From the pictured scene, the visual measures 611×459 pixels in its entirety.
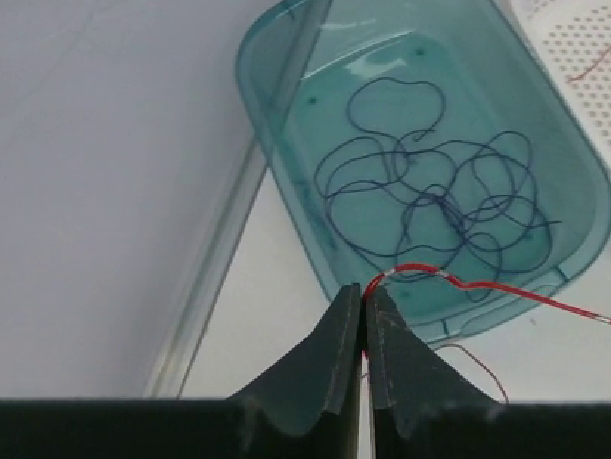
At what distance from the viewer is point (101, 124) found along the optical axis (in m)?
0.458

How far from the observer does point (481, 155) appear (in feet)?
1.828

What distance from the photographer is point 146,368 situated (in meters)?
0.592

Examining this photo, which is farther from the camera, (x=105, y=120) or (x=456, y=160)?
(x=456, y=160)

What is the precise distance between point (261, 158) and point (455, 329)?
30.3 cm

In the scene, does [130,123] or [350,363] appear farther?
[130,123]

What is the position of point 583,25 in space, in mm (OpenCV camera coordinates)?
(293, -215, 578)

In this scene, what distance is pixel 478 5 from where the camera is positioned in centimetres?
53.3

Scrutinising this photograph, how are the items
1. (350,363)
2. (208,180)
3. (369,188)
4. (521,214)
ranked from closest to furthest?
(350,363)
(521,214)
(369,188)
(208,180)

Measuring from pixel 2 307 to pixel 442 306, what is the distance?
0.345 m

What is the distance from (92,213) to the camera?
1.552 feet

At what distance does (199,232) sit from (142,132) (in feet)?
0.478

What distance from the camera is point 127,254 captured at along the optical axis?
0.527 metres

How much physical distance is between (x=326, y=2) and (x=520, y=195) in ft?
0.911

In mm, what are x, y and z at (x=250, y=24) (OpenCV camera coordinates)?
(-58, -220, 630)

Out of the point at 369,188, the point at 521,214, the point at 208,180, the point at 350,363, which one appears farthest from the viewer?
the point at 208,180

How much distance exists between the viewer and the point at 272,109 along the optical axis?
1.907 ft

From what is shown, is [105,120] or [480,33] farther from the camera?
[480,33]

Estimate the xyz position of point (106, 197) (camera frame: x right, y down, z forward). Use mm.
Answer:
(-158, -26, 485)

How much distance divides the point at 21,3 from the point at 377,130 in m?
0.336

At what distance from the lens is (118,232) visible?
20.05 inches

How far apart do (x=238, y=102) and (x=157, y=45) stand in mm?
156

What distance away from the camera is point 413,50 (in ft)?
2.024
